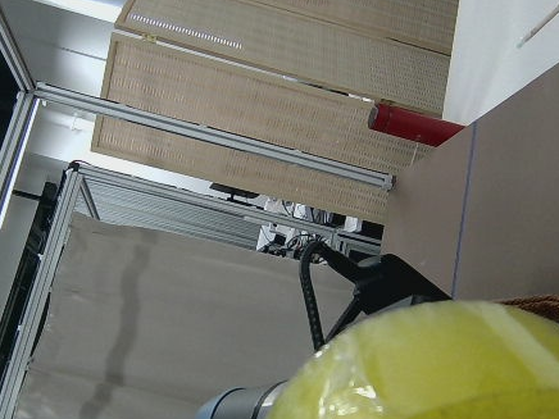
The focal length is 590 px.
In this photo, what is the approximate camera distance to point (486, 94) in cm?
136.1

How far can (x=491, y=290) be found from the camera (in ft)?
3.090

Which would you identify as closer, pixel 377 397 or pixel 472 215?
pixel 377 397

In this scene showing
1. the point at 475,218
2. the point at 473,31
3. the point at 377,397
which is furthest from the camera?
the point at 473,31

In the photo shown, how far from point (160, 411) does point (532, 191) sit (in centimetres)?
139.1

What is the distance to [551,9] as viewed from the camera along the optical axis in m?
1.181

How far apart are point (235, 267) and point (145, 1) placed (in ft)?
3.156

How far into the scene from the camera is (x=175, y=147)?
193.3cm

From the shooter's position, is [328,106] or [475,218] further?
[328,106]

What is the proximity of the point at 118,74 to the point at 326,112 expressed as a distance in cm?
68.8

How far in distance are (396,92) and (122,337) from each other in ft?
4.089

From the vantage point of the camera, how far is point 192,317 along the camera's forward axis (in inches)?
76.82

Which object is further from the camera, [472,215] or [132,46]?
[132,46]

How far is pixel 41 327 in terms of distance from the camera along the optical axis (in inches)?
74.63

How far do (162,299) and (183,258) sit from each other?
157 mm

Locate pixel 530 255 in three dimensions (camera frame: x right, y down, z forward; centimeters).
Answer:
(35.4, 6.6, 86.4)

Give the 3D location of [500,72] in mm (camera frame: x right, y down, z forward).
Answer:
(478, -297, 1327)

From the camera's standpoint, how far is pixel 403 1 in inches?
90.54

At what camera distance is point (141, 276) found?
1.963m

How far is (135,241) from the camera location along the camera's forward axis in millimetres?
1990

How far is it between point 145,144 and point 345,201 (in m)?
0.698

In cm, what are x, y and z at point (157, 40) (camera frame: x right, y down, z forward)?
(-40.4, -55.8, 193.6)

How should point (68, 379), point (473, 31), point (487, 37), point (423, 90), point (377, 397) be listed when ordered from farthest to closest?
1. point (423, 90)
2. point (68, 379)
3. point (473, 31)
4. point (487, 37)
5. point (377, 397)
